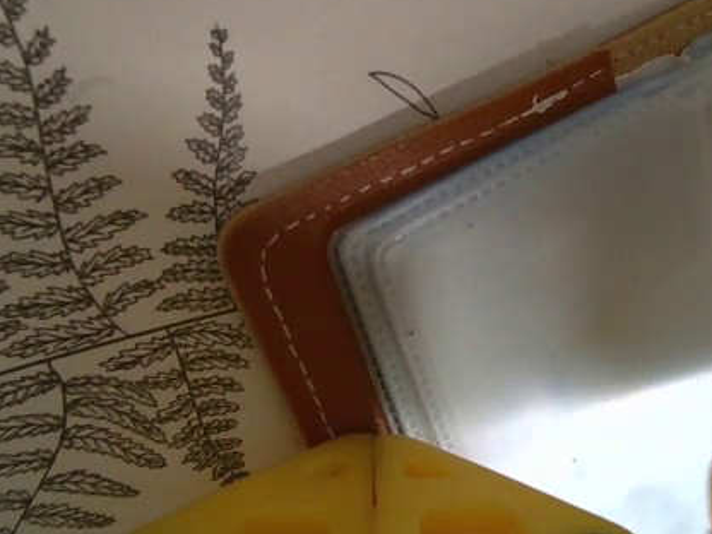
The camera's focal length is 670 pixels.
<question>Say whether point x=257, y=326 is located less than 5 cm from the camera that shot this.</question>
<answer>No</answer>
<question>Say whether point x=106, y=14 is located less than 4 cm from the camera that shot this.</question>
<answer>No</answer>
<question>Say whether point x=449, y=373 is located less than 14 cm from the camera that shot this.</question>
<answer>Yes</answer>
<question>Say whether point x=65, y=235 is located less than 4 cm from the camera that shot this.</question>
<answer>No</answer>
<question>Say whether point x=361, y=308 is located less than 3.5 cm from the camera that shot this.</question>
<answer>No</answer>
